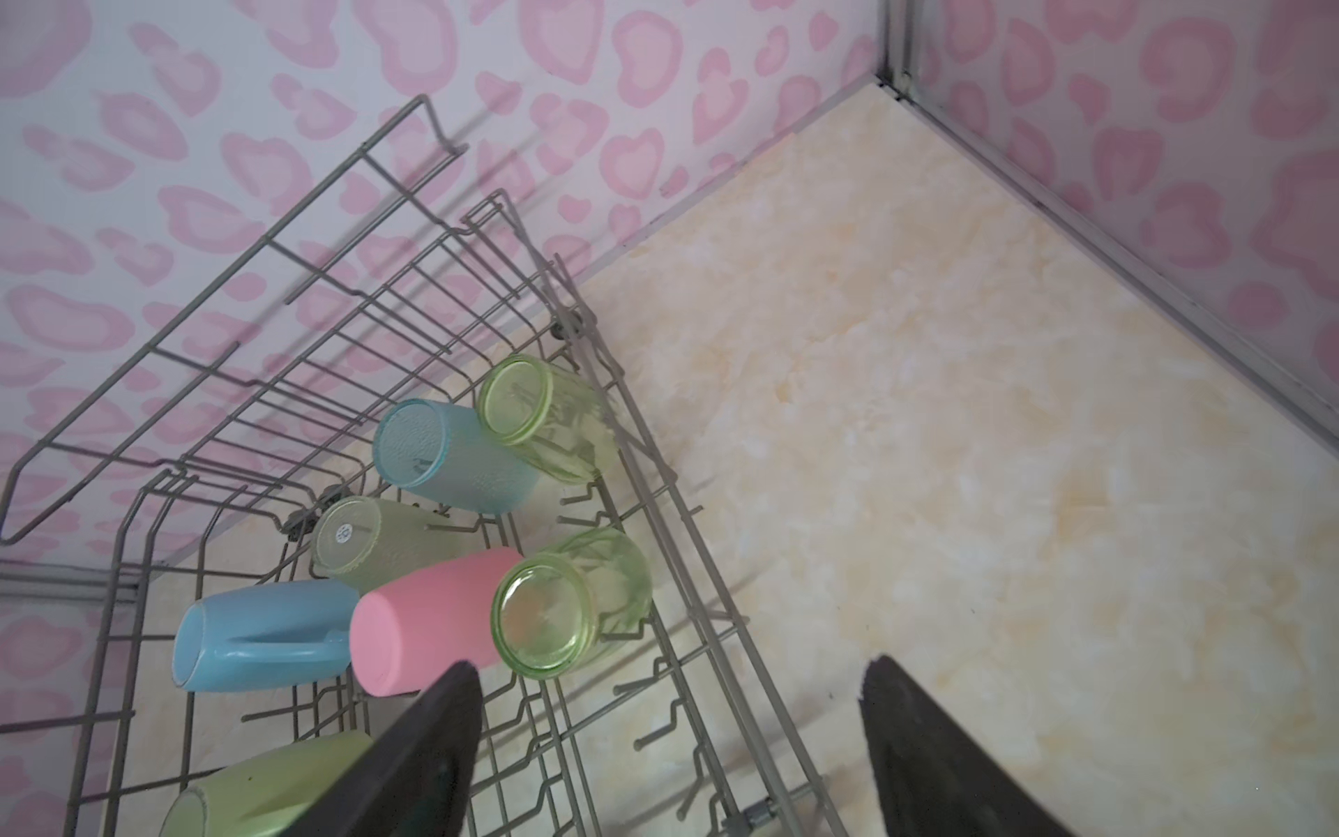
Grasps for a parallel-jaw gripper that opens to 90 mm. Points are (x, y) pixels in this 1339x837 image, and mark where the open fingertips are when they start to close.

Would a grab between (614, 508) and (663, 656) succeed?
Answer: No

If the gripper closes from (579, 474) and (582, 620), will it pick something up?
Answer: No

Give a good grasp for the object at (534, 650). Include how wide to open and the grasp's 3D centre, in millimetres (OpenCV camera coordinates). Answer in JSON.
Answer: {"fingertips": [[558, 691], [566, 530]], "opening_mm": 85, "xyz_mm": [-62, 104, 283]}

